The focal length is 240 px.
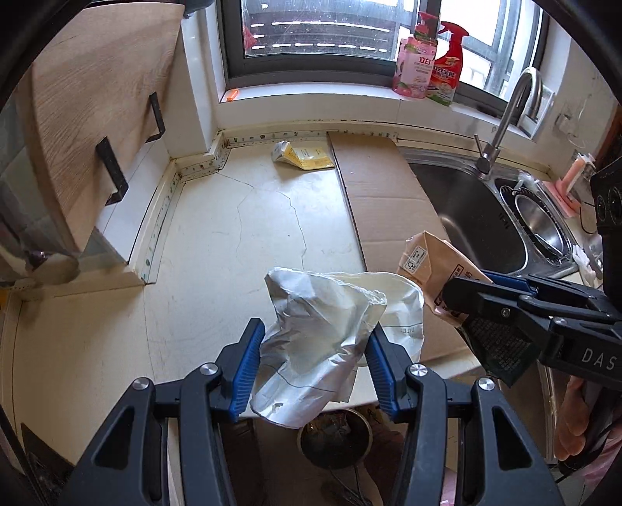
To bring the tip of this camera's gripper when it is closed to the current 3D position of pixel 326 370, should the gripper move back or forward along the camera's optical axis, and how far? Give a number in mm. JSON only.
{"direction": "back", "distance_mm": 36}

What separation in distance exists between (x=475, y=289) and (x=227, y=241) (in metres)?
0.33

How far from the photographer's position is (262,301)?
0.30 m

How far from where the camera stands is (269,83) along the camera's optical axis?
1.575ft

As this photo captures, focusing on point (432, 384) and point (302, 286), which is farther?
point (302, 286)

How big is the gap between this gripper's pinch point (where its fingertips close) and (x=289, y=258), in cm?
20.9

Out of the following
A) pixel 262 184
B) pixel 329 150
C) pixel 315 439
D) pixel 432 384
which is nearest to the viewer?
pixel 432 384

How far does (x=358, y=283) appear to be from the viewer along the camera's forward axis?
128 mm

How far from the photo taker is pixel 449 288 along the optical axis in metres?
0.12

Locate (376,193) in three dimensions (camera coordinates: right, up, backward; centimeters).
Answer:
(11.7, 12.4, -39.8)

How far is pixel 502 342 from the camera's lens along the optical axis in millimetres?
96

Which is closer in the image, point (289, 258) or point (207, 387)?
point (207, 387)

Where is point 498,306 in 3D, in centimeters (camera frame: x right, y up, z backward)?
(9.3, -2.1, -8.9)

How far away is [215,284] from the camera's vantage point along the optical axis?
1.013 ft

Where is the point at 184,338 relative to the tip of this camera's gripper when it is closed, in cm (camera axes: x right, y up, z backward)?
(-15.9, -6.1, -13.5)

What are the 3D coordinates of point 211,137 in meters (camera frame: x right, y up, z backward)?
(-0.212, 0.271, -0.434)

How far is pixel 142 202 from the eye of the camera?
0.32m

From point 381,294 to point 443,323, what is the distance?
0.740 feet

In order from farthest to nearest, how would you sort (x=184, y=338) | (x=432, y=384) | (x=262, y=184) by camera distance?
(x=262, y=184) → (x=184, y=338) → (x=432, y=384)

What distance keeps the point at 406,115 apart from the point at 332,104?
19.9 centimetres

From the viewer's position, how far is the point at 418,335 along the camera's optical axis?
0.394ft

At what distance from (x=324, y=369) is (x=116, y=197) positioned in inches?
11.09

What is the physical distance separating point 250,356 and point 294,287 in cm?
3.6

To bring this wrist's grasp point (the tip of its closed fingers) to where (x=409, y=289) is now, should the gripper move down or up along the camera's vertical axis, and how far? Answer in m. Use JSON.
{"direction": "up", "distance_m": 0.021}

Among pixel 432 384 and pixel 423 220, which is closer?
pixel 432 384

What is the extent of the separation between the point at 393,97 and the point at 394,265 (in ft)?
1.45

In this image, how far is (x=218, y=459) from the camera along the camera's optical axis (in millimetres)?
42
